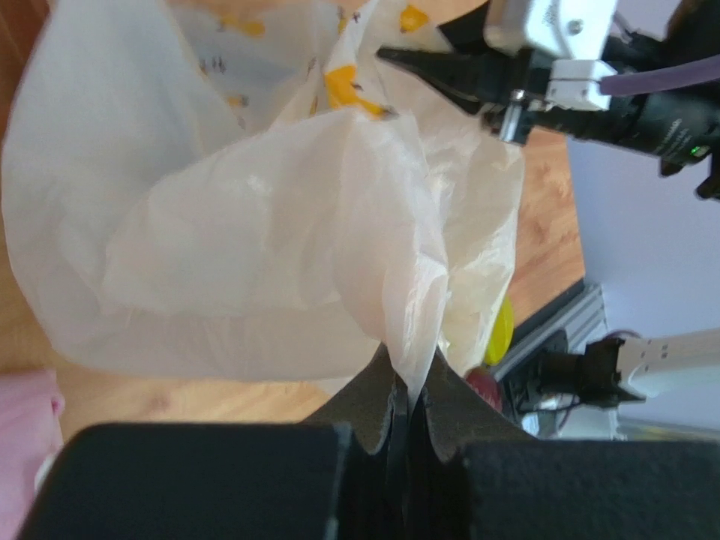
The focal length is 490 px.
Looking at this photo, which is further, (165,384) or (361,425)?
(165,384)

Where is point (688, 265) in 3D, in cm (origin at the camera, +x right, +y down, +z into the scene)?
(57.3, -0.9, 79.1)

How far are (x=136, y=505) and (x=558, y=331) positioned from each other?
79.4 cm

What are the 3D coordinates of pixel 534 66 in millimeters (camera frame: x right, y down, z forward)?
(74, -87, 200)

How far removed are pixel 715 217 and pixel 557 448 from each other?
0.917 m

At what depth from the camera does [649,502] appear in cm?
3.0

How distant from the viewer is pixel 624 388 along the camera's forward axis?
1.858ft

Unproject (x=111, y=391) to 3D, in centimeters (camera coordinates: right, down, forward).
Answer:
(-15.1, 7.4, 31.3)

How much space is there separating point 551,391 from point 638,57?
0.547 meters

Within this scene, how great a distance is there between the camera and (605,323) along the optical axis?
36.25 inches

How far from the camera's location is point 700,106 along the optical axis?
237mm

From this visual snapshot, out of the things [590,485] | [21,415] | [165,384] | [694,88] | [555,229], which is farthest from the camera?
[555,229]

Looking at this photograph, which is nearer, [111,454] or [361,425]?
[111,454]

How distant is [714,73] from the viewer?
19.5 centimetres

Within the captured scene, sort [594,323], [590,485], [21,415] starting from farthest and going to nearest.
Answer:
[594,323] → [21,415] → [590,485]

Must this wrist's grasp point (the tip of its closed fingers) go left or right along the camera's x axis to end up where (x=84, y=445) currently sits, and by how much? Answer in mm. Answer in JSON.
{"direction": "left", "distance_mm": 35}

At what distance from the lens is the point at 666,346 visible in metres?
0.524

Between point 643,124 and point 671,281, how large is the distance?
0.712 metres

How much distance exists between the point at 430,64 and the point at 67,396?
0.907 feet

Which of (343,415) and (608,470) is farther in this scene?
(343,415)

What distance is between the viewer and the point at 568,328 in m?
0.787

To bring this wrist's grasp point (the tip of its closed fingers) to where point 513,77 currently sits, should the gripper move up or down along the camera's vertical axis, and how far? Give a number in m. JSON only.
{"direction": "up", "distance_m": 0.109}

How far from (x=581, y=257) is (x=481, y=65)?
71.2 cm

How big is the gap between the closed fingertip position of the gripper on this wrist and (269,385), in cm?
26.7

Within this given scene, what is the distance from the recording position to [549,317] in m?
0.766

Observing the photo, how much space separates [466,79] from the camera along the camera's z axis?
9.39 inches

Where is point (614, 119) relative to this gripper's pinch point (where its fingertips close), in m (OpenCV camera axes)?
(0.123, -0.103, 0.104)
